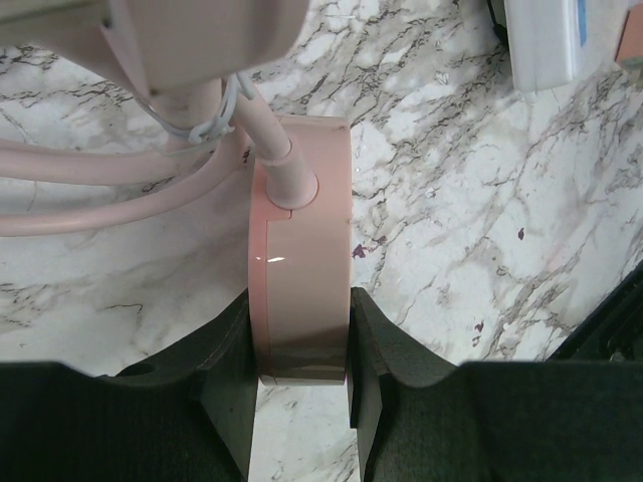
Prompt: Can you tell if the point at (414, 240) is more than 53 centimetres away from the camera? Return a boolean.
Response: False

